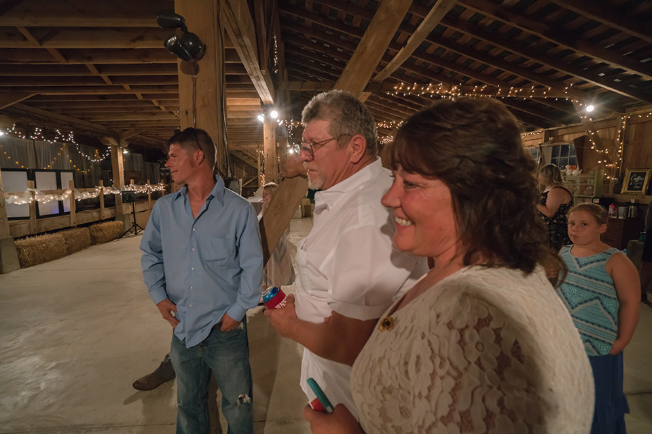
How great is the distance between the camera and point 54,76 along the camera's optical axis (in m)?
5.74

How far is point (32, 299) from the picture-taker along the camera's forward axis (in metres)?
4.98

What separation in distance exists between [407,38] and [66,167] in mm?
14099

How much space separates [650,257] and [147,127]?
1342 cm

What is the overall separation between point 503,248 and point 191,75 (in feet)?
6.91

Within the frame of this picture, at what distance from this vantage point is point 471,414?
53cm

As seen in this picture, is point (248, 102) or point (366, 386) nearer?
point (366, 386)

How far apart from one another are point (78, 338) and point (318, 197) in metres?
4.24

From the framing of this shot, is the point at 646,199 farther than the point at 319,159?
Yes

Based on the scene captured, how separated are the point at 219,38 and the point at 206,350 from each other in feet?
6.81

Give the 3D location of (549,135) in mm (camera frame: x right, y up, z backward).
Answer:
(6529, 2368, -8586)

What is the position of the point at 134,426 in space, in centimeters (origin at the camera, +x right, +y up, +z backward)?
(-155, -170, -238)

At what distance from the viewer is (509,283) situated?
0.60m

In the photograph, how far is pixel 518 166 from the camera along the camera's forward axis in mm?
676

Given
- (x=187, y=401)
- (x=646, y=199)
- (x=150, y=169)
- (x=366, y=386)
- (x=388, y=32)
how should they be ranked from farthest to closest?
(x=150, y=169), (x=646, y=199), (x=388, y=32), (x=187, y=401), (x=366, y=386)

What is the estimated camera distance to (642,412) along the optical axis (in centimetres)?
244

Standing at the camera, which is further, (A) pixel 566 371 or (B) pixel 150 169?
(B) pixel 150 169

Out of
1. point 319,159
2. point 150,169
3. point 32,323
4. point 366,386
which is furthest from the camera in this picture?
point 150,169

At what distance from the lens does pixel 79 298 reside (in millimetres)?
5020

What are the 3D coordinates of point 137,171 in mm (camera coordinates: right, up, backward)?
(-10806, 2629, -16875)

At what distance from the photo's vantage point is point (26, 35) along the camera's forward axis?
395 cm

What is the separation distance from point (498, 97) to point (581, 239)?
22.8ft

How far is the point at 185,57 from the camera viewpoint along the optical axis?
73.9 inches
